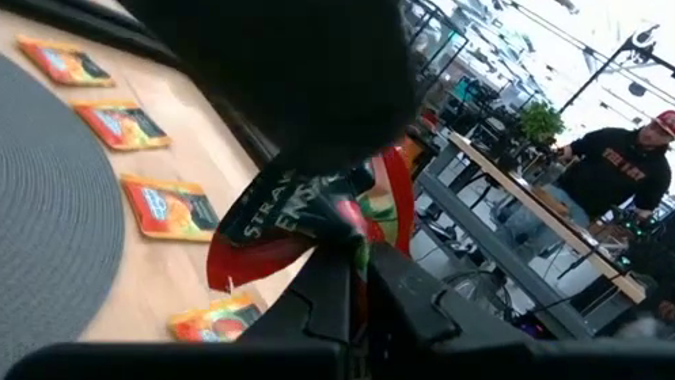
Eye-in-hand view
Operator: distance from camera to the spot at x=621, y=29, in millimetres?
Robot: 3509 mm
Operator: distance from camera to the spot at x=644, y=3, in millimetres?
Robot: 3418 mm
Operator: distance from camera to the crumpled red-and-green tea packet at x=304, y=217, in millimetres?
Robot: 99 mm
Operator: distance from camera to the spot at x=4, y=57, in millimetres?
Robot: 335 mm
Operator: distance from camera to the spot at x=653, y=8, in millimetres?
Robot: 3376 mm
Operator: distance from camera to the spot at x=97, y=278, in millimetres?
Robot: 244 mm
